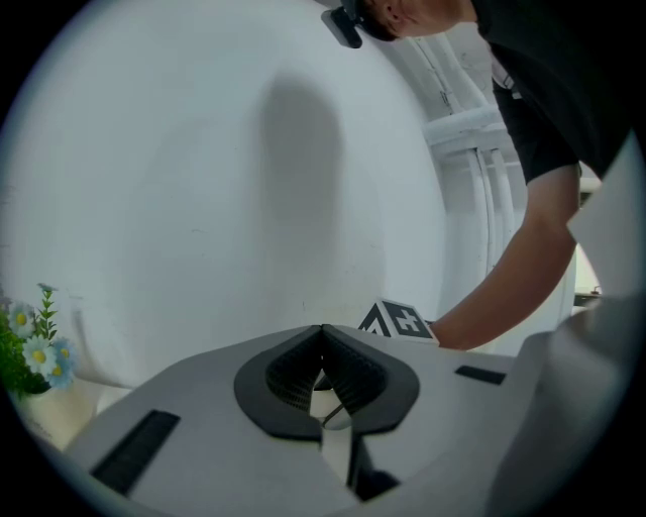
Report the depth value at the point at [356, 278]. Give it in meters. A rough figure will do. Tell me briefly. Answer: I'd say 0.39 metres.
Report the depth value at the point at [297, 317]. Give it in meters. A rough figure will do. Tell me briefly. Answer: I'd say 0.29 metres.
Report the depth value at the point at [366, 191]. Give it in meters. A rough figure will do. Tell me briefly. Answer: I'd say 0.40 metres.
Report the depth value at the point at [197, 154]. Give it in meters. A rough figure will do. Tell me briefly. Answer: I'd say 0.16 metres.
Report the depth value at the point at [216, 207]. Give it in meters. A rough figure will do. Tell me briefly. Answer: I'd say 0.19 metres.
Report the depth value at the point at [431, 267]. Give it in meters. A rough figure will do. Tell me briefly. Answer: I'd say 0.83 metres.
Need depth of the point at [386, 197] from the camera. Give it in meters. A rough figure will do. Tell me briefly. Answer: The depth is 0.46 metres.
